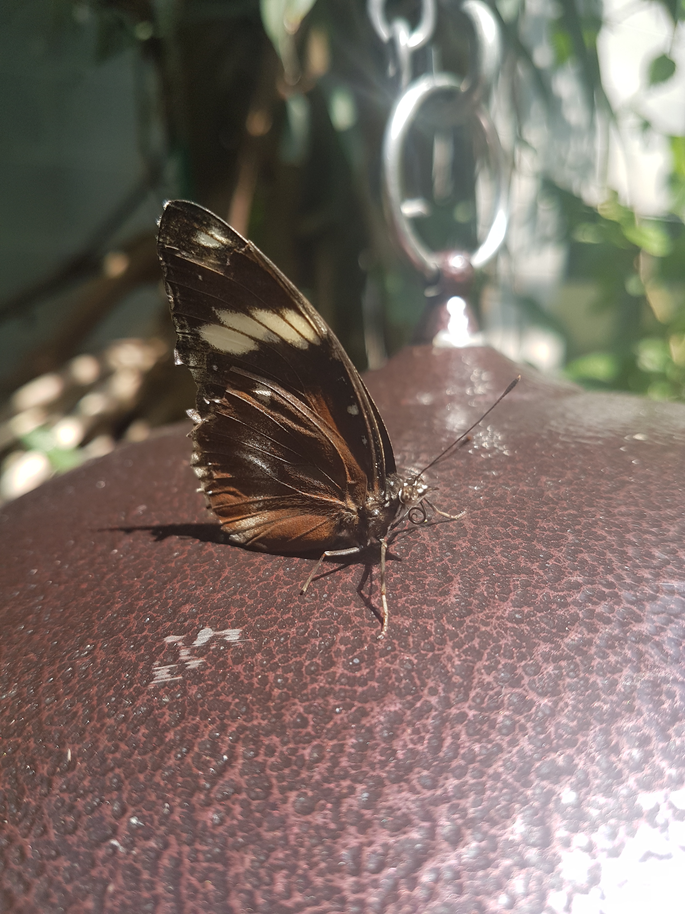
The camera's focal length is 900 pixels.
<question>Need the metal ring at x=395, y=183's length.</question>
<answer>0.035 m</answer>
